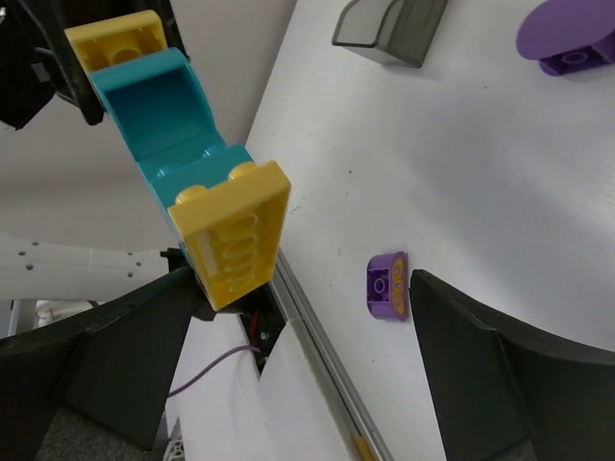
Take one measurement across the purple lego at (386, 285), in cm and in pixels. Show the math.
Real span ≈ 5.9 cm
Edge pixels: (386, 255), (388, 320)
Span in the image = √((388 - 386)² + (320 - 255)²) = 65 px
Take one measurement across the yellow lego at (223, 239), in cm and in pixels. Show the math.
Real span ≈ 3.1 cm
Edge pixels: (189, 255), (285, 211)
Span in the image = √((285 - 189)² + (255 - 211)²) = 106 px
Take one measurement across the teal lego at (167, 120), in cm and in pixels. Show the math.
Real span ≈ 3.1 cm
Edge pixels: (127, 145), (205, 98)
Span in the image = √((205 - 127)² + (145 - 98)²) = 91 px
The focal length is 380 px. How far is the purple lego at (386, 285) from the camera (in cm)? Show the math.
Distance = focal length × real span / span in the image = 380 × 5.9 / 65 = 34.5 cm
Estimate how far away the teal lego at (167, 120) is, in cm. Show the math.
Distance = focal length × real span / span in the image = 380 × 3.1 / 91 = 12.9 cm
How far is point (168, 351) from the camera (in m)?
0.122
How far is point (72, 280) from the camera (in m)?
0.422
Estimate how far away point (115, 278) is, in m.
0.446
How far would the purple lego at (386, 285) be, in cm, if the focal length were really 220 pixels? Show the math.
Distance = focal length × real span / span in the image = 220 × 5.9 / 65 = 20.0 cm
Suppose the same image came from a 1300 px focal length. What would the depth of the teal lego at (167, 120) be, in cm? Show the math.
Distance = focal length × real span / span in the image = 1300 × 3.1 / 91 = 44.3 cm
